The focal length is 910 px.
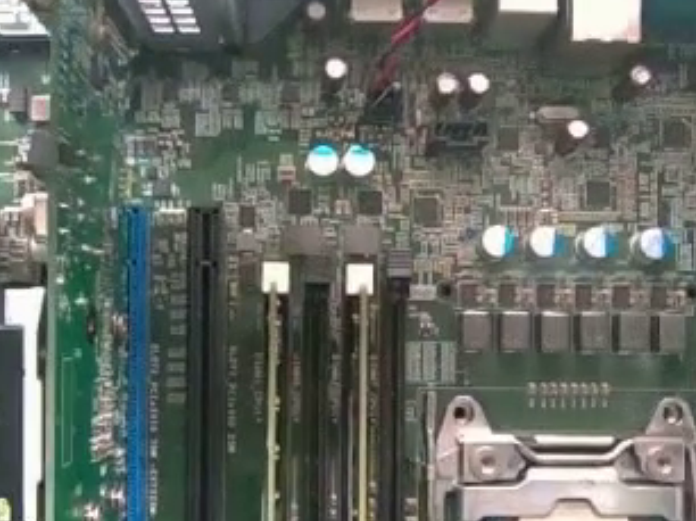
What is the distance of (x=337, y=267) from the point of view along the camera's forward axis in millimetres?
231

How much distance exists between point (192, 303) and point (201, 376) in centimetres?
1.9

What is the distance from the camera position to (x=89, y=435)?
0.186 meters

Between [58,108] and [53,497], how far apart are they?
7.2 cm

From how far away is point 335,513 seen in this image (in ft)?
0.756

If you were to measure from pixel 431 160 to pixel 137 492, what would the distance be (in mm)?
115

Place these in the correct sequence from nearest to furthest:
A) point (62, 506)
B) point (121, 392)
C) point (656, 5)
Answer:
point (62, 506)
point (121, 392)
point (656, 5)

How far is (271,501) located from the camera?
8.99 inches

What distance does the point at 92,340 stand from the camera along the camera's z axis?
0.620ft

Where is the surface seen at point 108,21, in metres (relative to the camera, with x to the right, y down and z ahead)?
(-0.054, -0.053, 0.204)

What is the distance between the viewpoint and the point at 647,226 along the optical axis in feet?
0.799

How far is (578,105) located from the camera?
0.807ft

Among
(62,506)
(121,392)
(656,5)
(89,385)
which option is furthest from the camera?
(656,5)

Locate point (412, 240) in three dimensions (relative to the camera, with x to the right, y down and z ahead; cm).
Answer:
(1.7, -0.5, 24.1)

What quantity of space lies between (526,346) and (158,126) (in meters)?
0.113

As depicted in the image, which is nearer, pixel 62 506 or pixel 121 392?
pixel 62 506

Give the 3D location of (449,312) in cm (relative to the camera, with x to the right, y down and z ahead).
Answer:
(2.7, 1.4, 23.9)

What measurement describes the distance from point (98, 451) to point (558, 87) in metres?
0.151

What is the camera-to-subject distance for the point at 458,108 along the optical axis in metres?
0.243

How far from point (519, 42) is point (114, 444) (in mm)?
143

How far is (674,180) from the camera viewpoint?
9.64 inches

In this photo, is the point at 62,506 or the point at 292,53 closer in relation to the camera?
the point at 62,506
